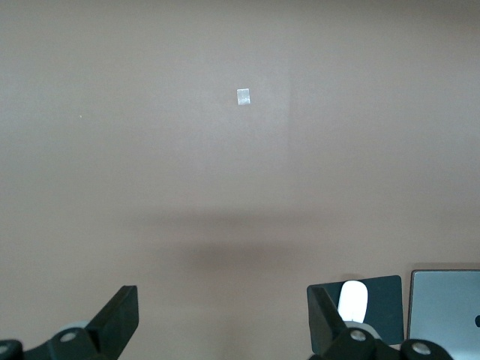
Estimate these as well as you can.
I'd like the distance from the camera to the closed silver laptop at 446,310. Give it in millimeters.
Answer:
~629 mm
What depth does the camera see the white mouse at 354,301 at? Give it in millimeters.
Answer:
~615 mm
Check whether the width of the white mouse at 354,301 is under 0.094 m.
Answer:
Yes
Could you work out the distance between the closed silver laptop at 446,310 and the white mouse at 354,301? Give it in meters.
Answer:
~0.210 m
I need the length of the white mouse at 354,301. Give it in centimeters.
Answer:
~8.7 cm
